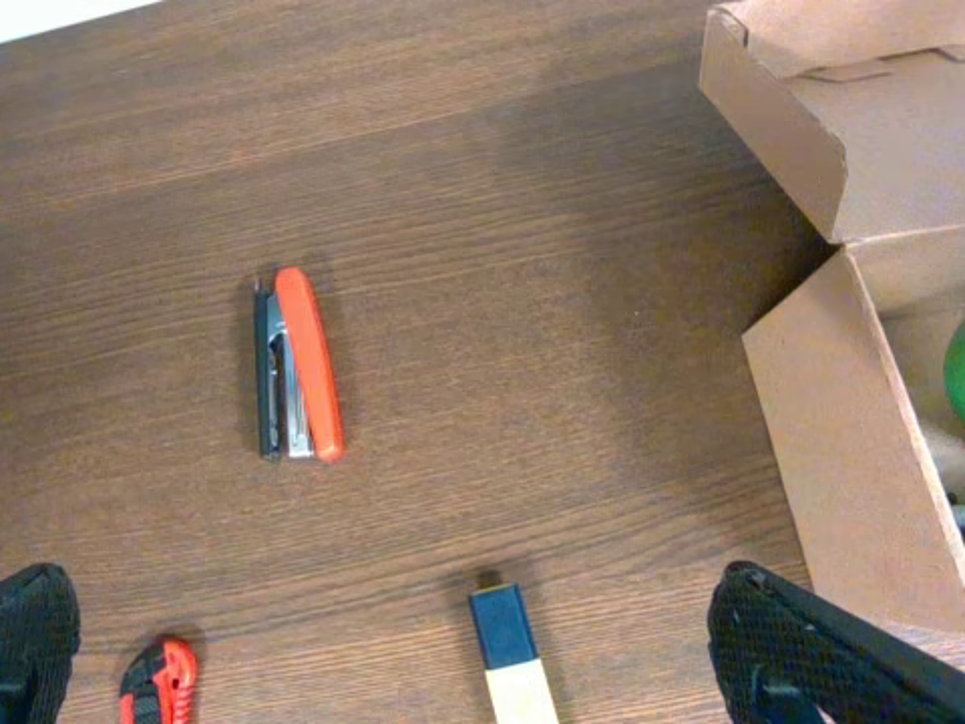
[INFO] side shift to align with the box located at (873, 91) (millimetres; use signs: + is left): -211
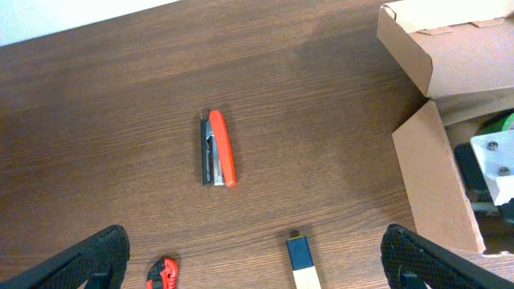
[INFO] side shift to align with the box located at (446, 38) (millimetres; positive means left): -207
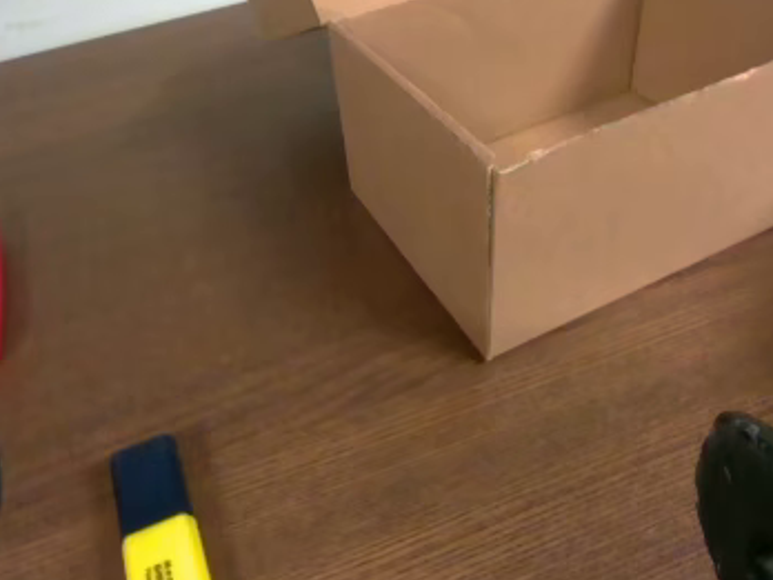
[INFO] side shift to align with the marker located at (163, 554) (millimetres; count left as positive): +61
